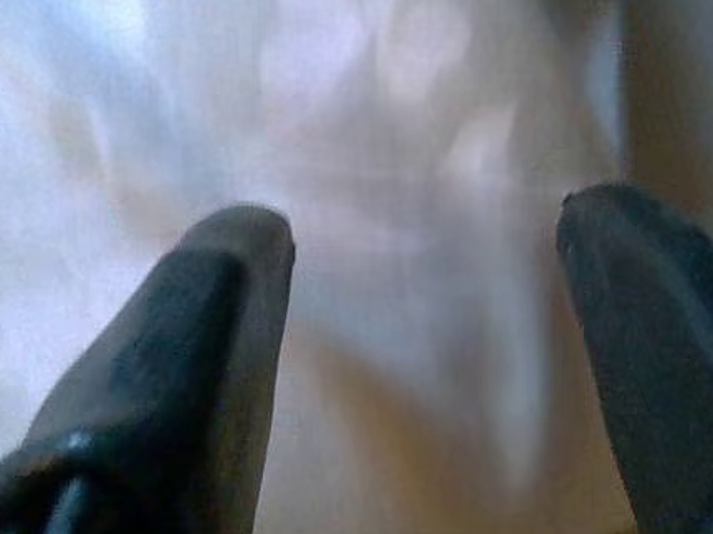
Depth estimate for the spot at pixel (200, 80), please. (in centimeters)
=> Roughly 13.8 centimeters.
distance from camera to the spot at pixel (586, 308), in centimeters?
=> It's roughly 9.3 centimeters from the lens.
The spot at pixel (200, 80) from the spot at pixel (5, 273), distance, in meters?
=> 0.056 meters
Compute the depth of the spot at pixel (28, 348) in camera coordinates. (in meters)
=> Maybe 0.142 meters.
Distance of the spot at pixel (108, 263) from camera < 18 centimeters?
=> yes
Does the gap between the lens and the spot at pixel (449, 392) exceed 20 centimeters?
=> no
